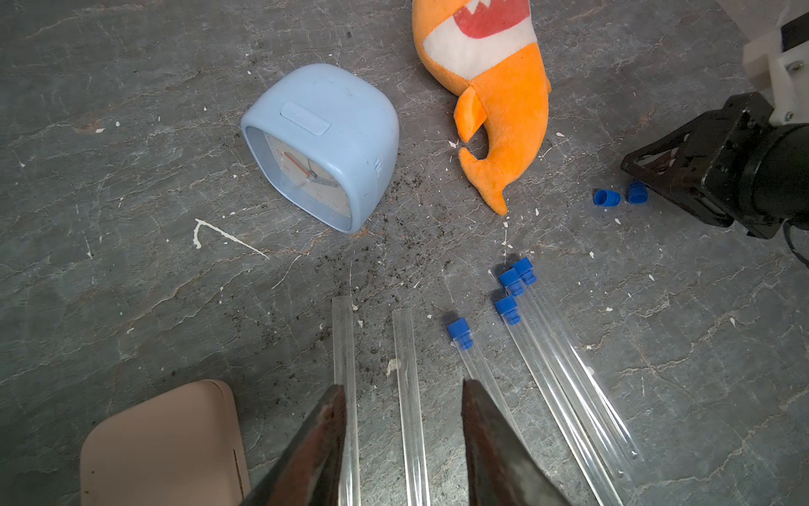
Is moving up or moving down in the wrist cam view what aims the gripper at the pale blue alarm clock located at column 323, row 144? Tell me briefly. Up, as the camera sees it.
Determine, in the wrist camera frame, whether the TCP must shift up or down to point straight at the pink case located at column 161, row 442. Tell me briefly. Down.
Checking alignment with the pale blue alarm clock located at column 323, row 144: does the arm go left or right? Tell me briefly. Confirmed: left.
Is the blue stopper located at column 508, row 307 beyond where the jaws end up after a 51 mm advance along their pointing direction? yes
Which way must you shift to be aligned with the blue stopper located at column 508, row 307: left or right? Tell me briefly. Right, that's it.
